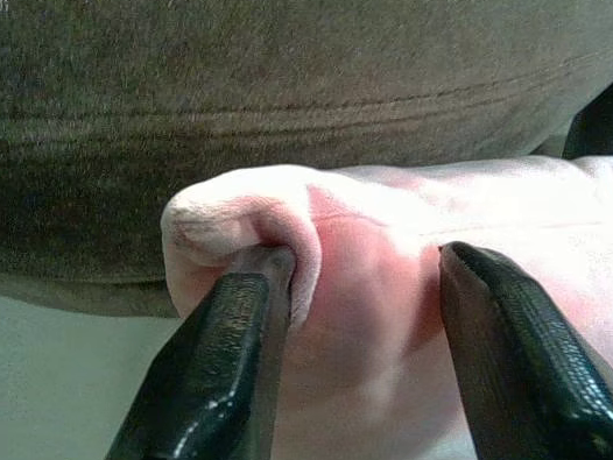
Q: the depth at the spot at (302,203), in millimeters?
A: 103 millimeters.
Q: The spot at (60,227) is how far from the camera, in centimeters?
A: 13.3 centimeters.
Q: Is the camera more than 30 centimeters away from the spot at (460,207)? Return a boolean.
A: False
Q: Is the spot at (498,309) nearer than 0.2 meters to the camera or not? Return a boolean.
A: True
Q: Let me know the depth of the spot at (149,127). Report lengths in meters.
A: 0.111 meters.
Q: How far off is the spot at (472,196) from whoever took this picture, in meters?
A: 0.139 meters.
